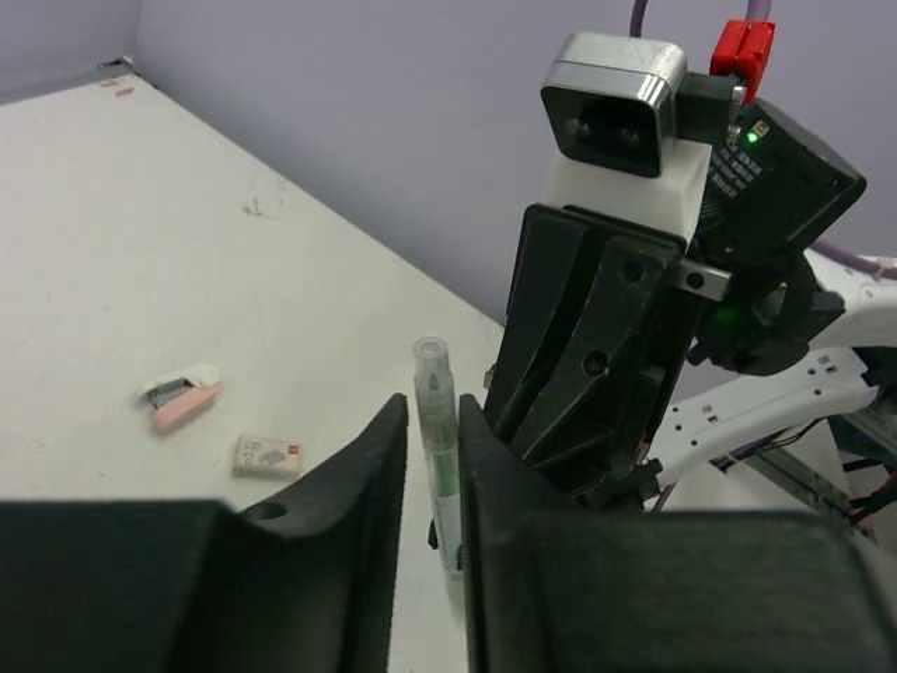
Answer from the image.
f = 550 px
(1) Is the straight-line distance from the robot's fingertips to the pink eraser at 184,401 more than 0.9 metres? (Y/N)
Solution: N
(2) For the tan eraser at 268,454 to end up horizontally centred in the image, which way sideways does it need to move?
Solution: right
